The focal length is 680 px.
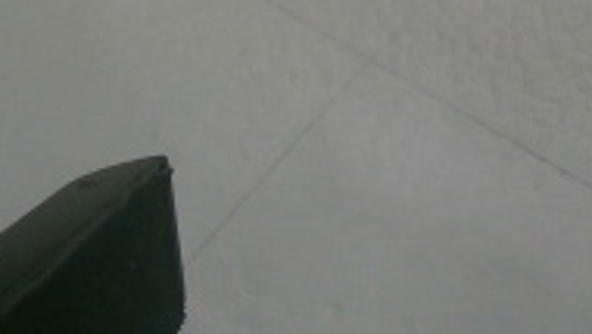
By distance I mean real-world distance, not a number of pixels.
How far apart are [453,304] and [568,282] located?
0.076ft

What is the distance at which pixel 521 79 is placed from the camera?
5.84 inches

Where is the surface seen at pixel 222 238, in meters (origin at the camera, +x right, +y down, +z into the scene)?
(-0.015, 0.016, 0.157)

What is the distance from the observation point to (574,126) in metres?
0.139

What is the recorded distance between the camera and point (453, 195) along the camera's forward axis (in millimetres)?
142

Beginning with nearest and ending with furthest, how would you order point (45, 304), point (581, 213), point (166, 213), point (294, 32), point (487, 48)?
point (45, 304), point (166, 213), point (581, 213), point (487, 48), point (294, 32)

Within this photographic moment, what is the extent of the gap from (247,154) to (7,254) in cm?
9.2

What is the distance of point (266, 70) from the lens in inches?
6.86

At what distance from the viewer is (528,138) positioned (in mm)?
142

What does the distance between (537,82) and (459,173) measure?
0.093ft

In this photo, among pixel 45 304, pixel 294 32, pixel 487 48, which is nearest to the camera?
pixel 45 304

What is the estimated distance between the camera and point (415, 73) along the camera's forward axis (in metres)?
0.159

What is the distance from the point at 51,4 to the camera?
211 millimetres

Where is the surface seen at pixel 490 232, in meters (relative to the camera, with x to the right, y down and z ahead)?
(0.040, 0.014, 0.136)

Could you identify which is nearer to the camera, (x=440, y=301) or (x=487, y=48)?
(x=440, y=301)

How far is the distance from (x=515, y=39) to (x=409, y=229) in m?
0.053

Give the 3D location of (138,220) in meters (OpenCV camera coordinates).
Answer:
(-0.018, 0.006, 0.088)

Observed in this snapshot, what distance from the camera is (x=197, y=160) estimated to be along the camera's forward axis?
169mm

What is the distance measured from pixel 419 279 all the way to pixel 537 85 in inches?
2.03

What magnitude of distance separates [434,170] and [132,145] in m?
0.076

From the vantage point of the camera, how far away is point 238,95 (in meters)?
0.173

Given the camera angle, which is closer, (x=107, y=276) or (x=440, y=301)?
(x=107, y=276)

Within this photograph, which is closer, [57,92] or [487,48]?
[487,48]
